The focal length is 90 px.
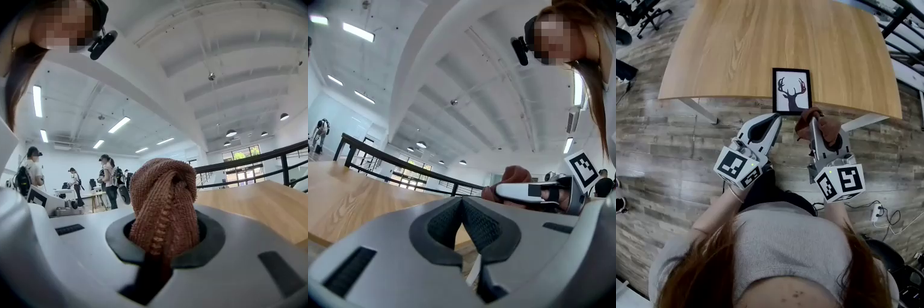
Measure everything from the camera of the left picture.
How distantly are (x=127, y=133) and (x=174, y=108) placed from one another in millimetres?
4181

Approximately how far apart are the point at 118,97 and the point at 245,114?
22.481 ft

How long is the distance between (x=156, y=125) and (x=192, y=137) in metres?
2.51

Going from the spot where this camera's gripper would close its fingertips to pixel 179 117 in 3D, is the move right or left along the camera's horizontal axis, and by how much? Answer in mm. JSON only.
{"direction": "right", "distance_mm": 699}

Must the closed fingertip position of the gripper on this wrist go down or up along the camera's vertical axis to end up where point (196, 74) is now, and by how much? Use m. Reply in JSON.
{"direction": "up", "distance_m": 2.709}

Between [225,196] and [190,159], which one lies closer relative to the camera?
[225,196]

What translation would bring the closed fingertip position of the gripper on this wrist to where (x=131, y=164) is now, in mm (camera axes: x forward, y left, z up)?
(7909, 2009, -872)

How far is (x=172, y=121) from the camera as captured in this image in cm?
215.1

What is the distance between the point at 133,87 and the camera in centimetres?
113.9

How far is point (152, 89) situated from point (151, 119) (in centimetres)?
324.4

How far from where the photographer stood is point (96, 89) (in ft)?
7.60

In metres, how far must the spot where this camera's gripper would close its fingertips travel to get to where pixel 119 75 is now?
1.40

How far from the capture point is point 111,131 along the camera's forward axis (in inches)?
148.25

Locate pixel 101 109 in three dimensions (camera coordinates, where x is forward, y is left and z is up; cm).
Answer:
(345.0, 226.6, 187.4)

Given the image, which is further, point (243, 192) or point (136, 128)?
point (136, 128)

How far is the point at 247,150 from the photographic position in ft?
16.77

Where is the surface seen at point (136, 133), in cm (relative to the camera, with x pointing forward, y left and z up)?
(589.4, 117.1, 134.9)

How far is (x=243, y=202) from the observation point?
365mm

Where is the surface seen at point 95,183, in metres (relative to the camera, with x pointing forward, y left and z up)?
(5.509, 3.945, -1.945)

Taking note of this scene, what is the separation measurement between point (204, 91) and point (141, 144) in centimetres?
581.2

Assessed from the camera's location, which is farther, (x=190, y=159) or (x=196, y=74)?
(x=190, y=159)

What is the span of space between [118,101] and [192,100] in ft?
10.13

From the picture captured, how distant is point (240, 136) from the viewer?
5120 mm

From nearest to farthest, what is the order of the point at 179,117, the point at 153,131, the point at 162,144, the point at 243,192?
1. the point at 243,192
2. the point at 179,117
3. the point at 153,131
4. the point at 162,144

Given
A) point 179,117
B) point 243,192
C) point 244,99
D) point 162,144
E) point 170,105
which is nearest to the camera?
point 243,192

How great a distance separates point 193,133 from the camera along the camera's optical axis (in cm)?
349.3

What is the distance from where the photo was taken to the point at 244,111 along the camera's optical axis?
3440 mm
